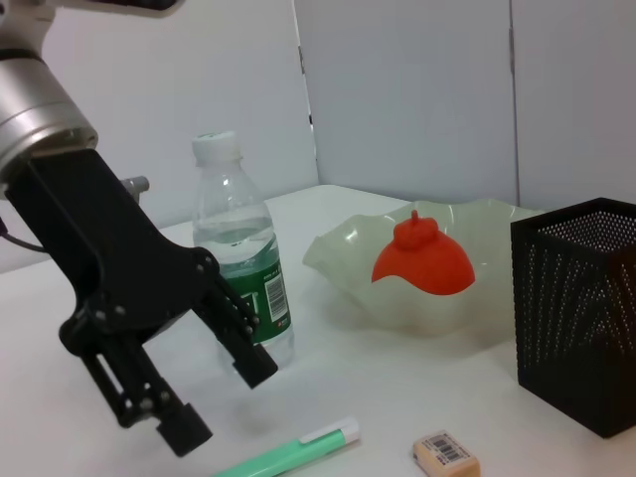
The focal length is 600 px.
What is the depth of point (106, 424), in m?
0.415
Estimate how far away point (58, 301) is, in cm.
66.0
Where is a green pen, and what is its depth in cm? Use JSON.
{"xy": [299, 452], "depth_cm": 34.4}
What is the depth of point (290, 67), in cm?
96.9
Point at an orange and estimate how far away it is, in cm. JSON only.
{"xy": [422, 260], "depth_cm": 47.8}
